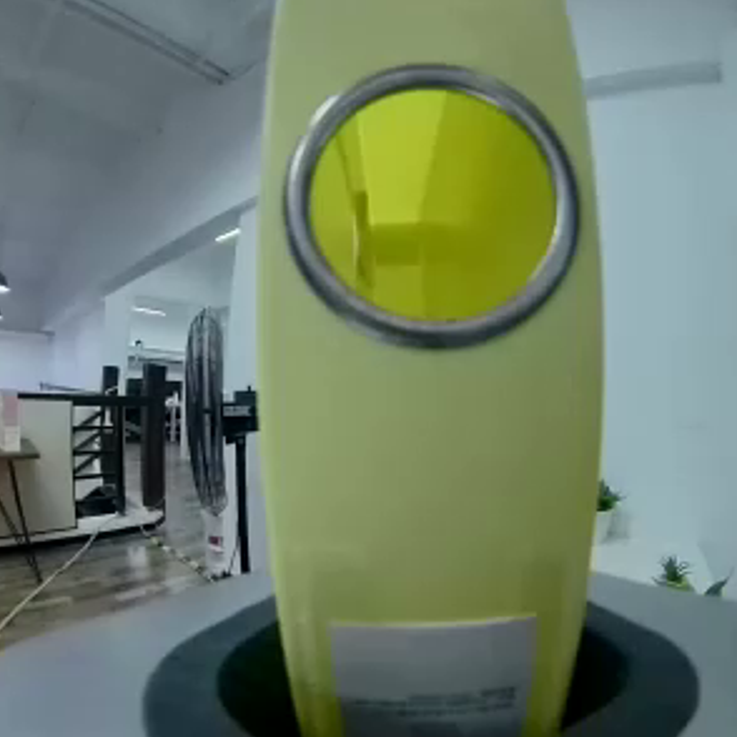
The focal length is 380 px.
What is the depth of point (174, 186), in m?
2.369
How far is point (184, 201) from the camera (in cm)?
224.6
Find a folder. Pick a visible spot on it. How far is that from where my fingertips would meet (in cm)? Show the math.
Where the fingertips would meet: pixel (434, 544), depth: about 11.0 cm
Folder: pixel (419, 485), depth: about 6.2 cm
Forward = object depth - fingertip depth = 6.2 - 11.0 = -4.8 cm
Right of the fingertips: about -0.6 cm
Down from the fingertips: about -3.4 cm
Total distance = sqrt(forward^2 + right^2 + down^2) = sqrt((-4.8)^2 + (-0.6)^2 + (-3.4)^2) = 5.9 cm
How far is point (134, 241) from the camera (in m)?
2.685
